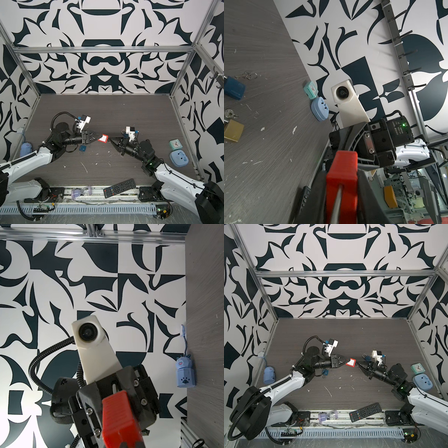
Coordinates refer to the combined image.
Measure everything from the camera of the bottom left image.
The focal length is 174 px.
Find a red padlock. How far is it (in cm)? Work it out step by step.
Position in the image: (119, 422)
Endpoints: (102, 431), (136, 419)
Apparent span = sqrt((136 - 102)^2 + (431 - 419)^2) = 36 px
Actual span ≈ 2.0 cm
Distance from the camera = focal length * actual span / apparent span = 174 * 2.0 / 36 = 9.7 cm
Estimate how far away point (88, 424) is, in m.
0.196
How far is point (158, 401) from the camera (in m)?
0.221
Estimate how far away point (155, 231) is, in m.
0.762
